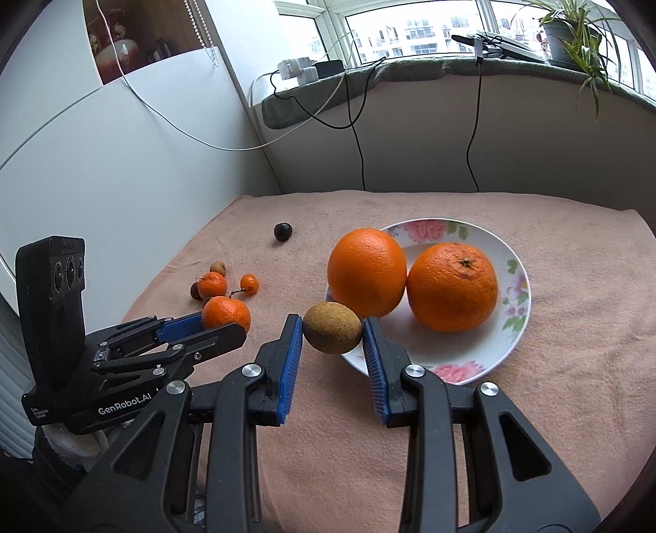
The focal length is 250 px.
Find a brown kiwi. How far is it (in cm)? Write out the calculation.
Position in the image: (331, 326)
Edges: (332, 302), (332, 354)
Size in pixels = 354 - 302 = 52 px
Real size ≈ 2.6 cm
Depth = focal length · real size / size in pixels = 250 · 2.6 / 52 = 12.5 cm
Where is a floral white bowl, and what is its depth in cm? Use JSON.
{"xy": [461, 358], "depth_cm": 15.4}
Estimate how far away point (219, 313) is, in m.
0.163
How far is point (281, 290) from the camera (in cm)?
29.1
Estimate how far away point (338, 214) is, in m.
0.371
